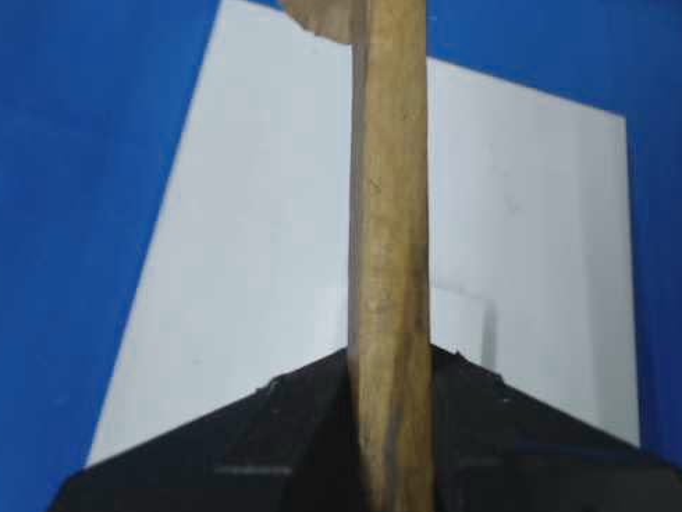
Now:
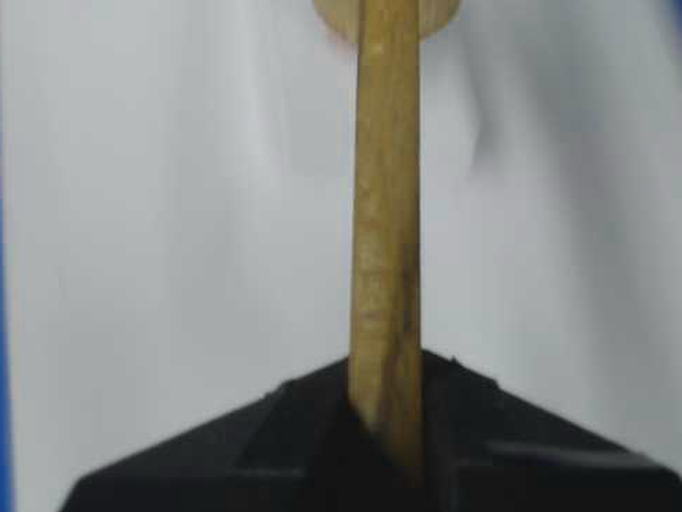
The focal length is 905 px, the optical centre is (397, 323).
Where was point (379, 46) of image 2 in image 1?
moved
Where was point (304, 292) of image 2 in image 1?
out of view
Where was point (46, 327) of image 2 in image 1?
out of view
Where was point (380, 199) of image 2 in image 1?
moved
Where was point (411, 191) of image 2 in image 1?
moved
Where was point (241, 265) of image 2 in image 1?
out of view
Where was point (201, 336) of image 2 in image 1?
out of view
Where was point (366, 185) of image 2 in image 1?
moved
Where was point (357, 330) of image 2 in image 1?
moved
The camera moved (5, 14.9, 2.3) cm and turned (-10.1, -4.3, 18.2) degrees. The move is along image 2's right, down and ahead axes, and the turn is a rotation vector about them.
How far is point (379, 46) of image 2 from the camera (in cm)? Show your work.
Same point in image 1: it moved, so can't triangulate
Estimated depth ≈ 14.6 cm
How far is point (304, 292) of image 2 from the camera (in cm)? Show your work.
Same point in image 1: out of view, so can't triangulate
Estimated depth ≈ 28.2 cm
